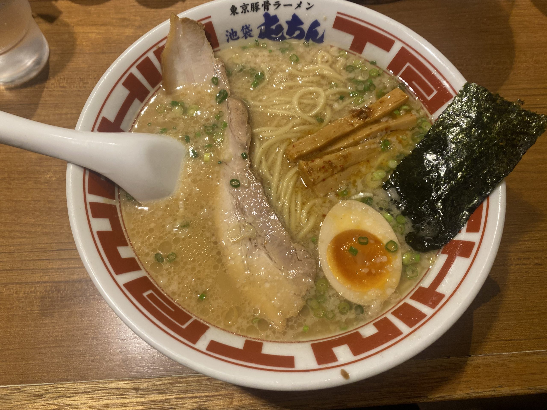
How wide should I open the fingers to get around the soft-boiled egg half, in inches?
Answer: 1.5 inches
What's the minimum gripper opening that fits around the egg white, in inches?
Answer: 1.6 inches
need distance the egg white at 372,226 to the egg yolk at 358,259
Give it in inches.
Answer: 0.8 inches
